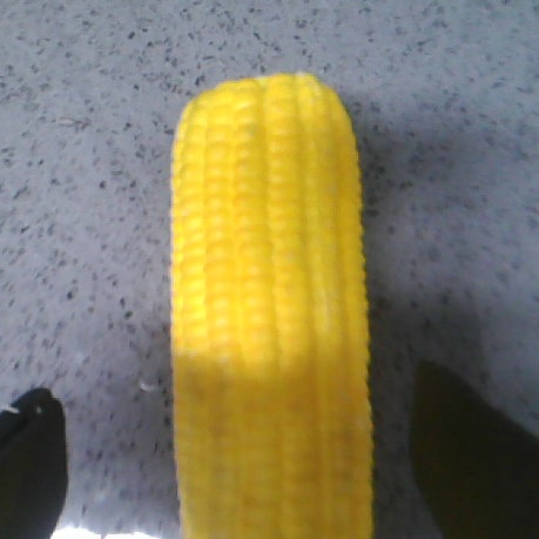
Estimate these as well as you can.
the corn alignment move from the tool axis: Right by 0.006 meters, up by 0.014 meters
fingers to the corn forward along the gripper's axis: 0.020 meters
